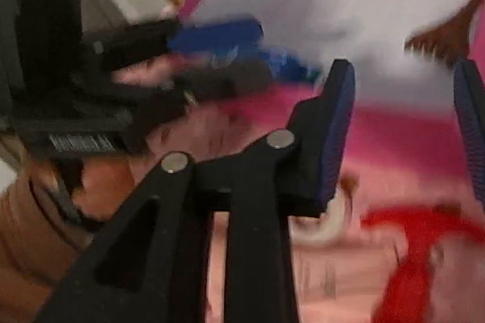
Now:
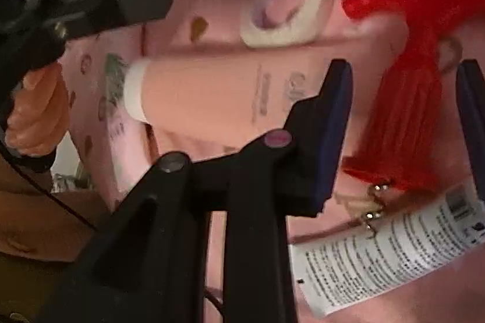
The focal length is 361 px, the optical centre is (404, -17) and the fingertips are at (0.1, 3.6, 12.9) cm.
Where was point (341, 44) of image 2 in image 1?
[359, 248]
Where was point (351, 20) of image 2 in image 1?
[366, 228]
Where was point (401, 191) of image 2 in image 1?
out of view
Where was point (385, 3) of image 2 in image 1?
[390, 220]
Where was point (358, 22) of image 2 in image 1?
[371, 230]
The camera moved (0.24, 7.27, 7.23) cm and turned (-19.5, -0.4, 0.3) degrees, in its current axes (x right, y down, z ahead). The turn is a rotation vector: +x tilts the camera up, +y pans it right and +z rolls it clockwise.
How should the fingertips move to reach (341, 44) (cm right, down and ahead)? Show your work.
In image 1: (359, 248)
Lens distortion: too large to triangulate
Depth ≈ 16.7 cm
Right of the camera = (x − centre x) × depth ÷ focal length = (341 − 404) × 16.7 ÷ 361 = -2.9 cm
Down from the camera = (y − centre y) × depth ÷ focal length = (44 − (-17)) × 16.7 ÷ 361 = 2.8 cm
From the fingertips = (right, down, depth) − fingertips = (-2.9, 2.8, 16.7) − (0.1, 3.6, 12.9) = (-3.0, -0.8, 3.8) cm
Between the fingers? no
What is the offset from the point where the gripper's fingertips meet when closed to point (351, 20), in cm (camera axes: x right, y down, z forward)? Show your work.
In image 1: (366, 228)
Lens distortion: too large to triangulate
Depth ≈ 18.0 cm
Right of the camera = (x − centre x) × depth ÷ focal length = (351 − 404) × 18.0 ÷ 361 = -2.6 cm
Down from the camera = (y − centre y) × depth ÷ focal length = (20 − (-17)) × 18.0 ÷ 361 = 1.8 cm
From the fingertips = (right, down, depth) − fingertips = (-2.6, 1.8, 18.0) − (0.1, 3.6, 12.9) = (-2.7, -1.8, 5.1) cm
Between the fingers? no
